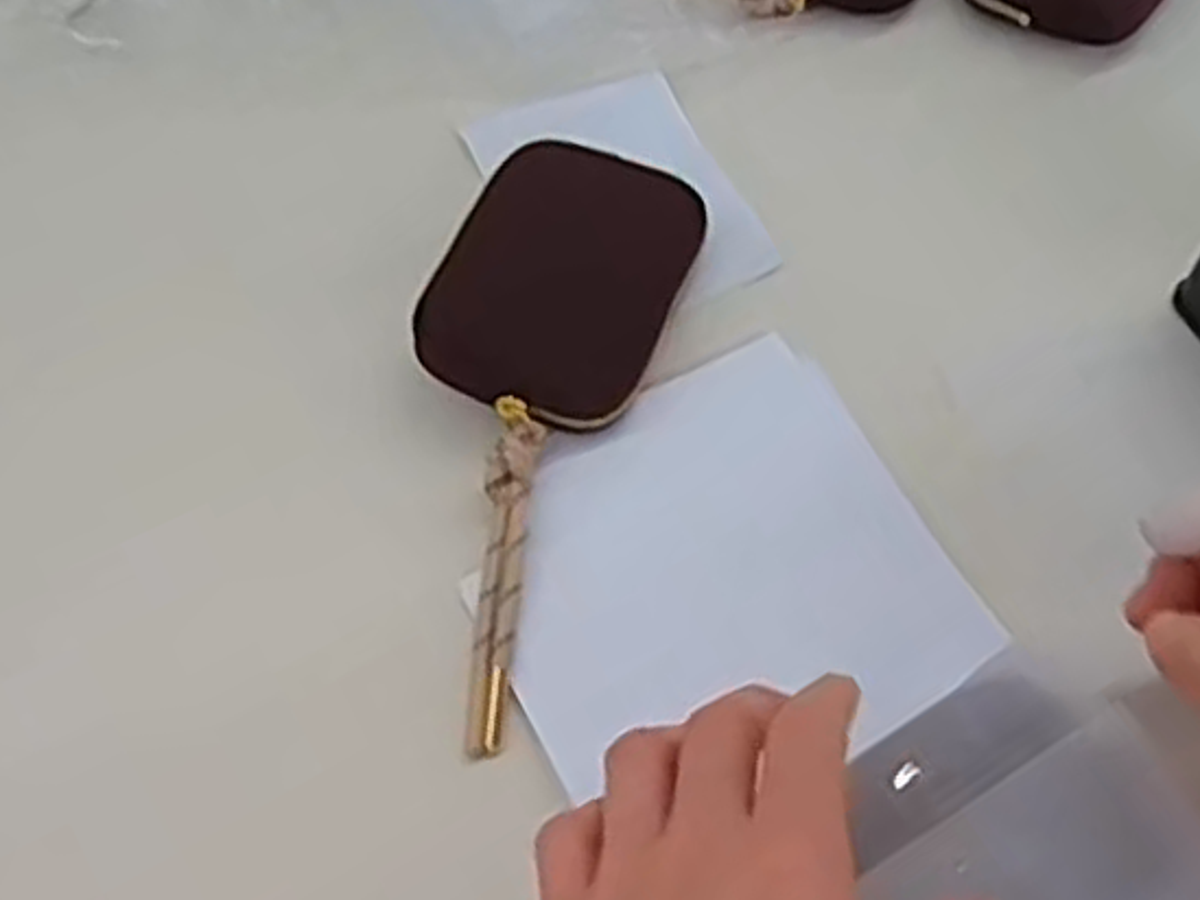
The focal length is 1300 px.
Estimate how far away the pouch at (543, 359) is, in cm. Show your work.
Edge pixels: (692, 186), (465, 750)
Actual size ≈ 20.7 cm
Apparent size = sqrt((692 - 465)^2 + (750 - 186)^2) = 608 px
Distance from the camera = focal length * actual size / apparent size = 1300 * 20.7 / 608 = 44.3 cm
